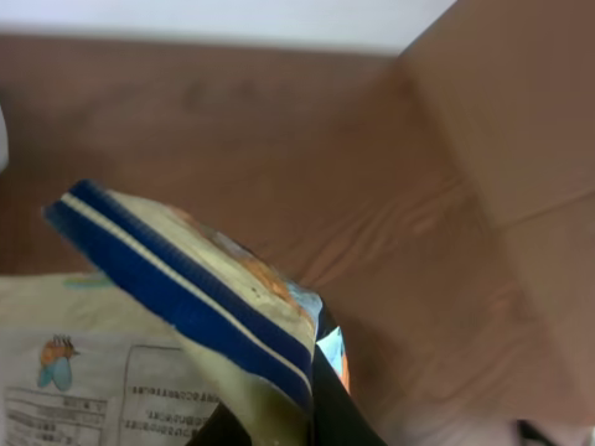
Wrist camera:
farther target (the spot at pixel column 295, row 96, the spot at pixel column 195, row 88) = The spot at pixel column 295, row 96
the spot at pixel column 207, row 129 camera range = 49 cm
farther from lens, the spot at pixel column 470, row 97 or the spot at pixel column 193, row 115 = The spot at pixel column 470, row 97
